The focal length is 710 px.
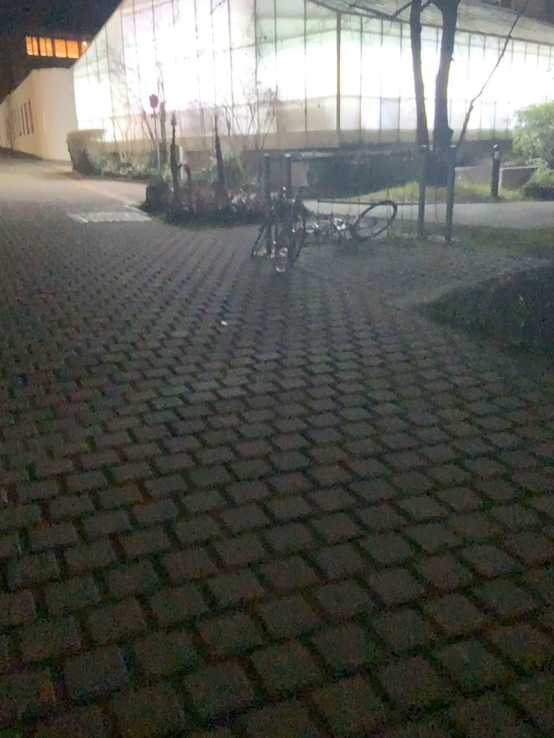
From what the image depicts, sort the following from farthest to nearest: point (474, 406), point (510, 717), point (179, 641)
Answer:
point (474, 406) > point (179, 641) > point (510, 717)

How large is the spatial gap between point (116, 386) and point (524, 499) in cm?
244

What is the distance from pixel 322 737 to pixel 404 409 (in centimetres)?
235

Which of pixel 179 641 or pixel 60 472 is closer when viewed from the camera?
pixel 179 641

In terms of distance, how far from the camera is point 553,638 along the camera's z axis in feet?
7.02

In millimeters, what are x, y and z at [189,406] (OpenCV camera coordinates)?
(-488, 212, 3941)

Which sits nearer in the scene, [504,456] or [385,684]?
[385,684]

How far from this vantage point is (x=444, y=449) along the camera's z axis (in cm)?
343

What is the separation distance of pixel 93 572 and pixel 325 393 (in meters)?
2.03

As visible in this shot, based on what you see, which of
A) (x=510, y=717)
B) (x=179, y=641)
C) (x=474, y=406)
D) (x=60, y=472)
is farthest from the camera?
(x=474, y=406)

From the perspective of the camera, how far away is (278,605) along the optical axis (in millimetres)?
2269

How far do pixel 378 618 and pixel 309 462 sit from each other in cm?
111

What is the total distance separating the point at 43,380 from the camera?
4408 millimetres

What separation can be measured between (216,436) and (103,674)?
1666mm

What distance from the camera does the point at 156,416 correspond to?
381cm

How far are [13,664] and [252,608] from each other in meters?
0.71

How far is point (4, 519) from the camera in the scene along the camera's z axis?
2.78 meters

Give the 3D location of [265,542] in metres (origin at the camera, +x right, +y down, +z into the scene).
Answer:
(-0.04, 0.64, 2.61)

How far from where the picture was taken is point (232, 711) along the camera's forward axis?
1.85 meters

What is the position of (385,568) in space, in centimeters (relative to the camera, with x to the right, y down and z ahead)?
(38, 70, 247)

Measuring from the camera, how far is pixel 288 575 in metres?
2.42

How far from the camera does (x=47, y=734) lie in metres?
1.77
